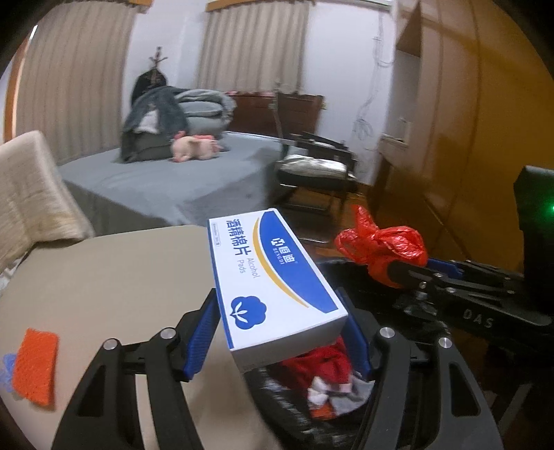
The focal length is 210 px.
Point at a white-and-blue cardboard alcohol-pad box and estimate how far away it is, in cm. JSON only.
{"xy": [279, 308], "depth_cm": 9.1}
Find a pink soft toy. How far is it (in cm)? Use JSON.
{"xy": [185, 147], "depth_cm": 109.7}
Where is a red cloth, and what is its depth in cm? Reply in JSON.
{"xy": [328, 363], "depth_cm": 31.1}
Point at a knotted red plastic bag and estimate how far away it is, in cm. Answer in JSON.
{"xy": [366, 244], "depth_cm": 17.5}
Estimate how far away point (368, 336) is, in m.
0.07
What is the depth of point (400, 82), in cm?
154.7
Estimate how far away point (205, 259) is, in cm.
37.4
